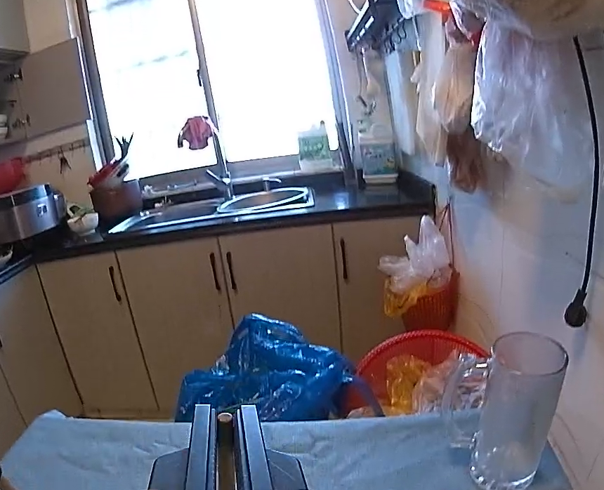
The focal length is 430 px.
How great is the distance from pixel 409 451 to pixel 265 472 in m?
0.43

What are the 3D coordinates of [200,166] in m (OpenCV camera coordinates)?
(-0.466, -0.379, 1.974)

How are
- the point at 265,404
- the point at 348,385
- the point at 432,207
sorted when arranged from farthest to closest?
the point at 432,207 > the point at 348,385 > the point at 265,404

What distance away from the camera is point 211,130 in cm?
164.9

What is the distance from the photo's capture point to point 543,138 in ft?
1.68

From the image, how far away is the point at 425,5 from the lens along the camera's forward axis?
0.67 meters

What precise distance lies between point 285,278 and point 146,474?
1.01m

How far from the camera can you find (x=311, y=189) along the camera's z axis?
1725mm

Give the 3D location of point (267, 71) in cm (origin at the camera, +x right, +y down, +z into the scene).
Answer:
(-12.6, -79.9, 186.6)

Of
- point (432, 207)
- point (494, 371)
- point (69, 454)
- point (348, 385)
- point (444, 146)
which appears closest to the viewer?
point (494, 371)

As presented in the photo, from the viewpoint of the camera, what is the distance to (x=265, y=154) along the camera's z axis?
1963 mm

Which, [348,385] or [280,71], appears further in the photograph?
[280,71]

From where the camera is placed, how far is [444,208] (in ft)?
4.04

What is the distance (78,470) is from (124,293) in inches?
42.53

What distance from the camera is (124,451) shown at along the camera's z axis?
466mm

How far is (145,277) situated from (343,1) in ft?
4.69

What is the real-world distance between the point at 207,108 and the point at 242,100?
165mm

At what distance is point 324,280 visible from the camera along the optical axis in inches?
55.95

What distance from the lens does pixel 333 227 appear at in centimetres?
137.8

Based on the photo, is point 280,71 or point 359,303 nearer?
point 359,303

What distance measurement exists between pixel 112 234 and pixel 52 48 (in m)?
1.09

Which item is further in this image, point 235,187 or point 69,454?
point 235,187

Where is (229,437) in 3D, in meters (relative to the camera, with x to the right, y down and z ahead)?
(-0.019, 0.054, 0.111)
